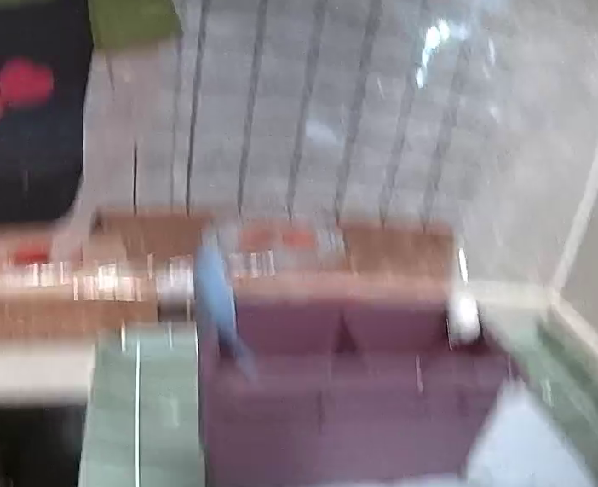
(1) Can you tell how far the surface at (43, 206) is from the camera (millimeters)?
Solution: 374
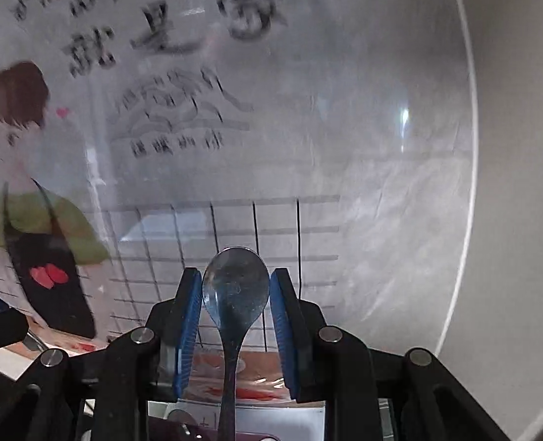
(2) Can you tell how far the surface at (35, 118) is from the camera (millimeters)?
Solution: 266
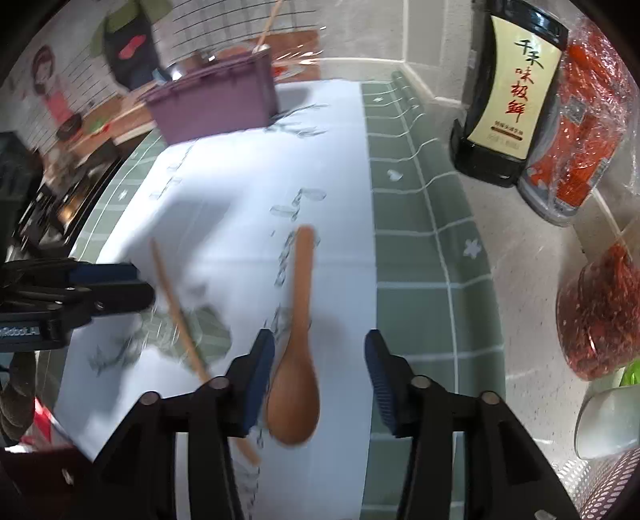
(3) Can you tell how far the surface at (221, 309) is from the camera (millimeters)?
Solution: 162
